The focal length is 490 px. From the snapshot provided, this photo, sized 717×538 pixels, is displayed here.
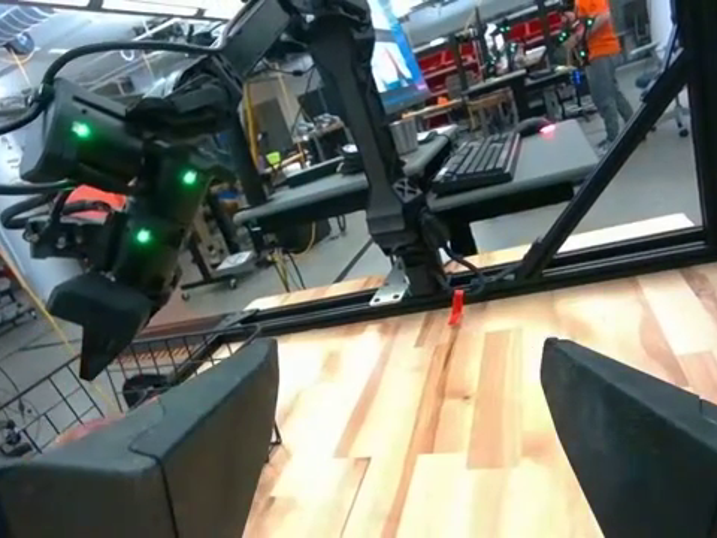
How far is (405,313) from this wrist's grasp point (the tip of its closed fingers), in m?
0.585

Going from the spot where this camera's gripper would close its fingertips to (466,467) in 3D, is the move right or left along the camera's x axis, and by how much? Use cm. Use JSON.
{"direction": "right", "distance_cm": 7.4}

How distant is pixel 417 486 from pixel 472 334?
0.236 meters

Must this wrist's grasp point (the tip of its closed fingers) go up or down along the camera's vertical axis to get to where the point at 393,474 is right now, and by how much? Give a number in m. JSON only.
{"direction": "down", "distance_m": 0.152}

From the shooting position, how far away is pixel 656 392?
7.5 centimetres

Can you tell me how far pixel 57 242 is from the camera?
38.0cm

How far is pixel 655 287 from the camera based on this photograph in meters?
0.532

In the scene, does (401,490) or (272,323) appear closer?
(401,490)

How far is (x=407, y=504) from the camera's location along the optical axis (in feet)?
1.207

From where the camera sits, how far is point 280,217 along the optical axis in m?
1.111

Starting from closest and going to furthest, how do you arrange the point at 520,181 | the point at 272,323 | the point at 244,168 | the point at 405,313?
the point at 405,313 < the point at 272,323 < the point at 520,181 < the point at 244,168

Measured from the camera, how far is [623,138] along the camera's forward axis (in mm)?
519

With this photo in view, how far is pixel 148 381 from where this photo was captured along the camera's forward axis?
0.704 metres

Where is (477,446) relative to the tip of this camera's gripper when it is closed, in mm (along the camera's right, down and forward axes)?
(87, 128, 291)

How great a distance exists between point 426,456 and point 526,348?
0.564 feet

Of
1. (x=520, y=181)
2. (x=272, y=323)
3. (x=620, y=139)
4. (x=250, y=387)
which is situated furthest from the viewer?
(x=520, y=181)

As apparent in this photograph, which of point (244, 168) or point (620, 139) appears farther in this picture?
point (244, 168)

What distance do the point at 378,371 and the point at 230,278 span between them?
4087 mm

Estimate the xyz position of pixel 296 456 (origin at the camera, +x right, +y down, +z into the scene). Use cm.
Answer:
(-6.0, 18.3, 47.0)

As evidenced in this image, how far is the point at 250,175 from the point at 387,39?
61.3cm

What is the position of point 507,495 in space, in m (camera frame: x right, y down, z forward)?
(0.107, 0.164, 0.344)

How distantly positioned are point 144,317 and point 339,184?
75.7 cm

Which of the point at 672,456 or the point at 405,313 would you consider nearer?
the point at 672,456

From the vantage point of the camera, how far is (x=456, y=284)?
27.21 inches

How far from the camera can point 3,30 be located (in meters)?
4.316

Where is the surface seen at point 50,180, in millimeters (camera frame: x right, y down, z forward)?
(-217, -62, 343)

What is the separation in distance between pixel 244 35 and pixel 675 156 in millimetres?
3790
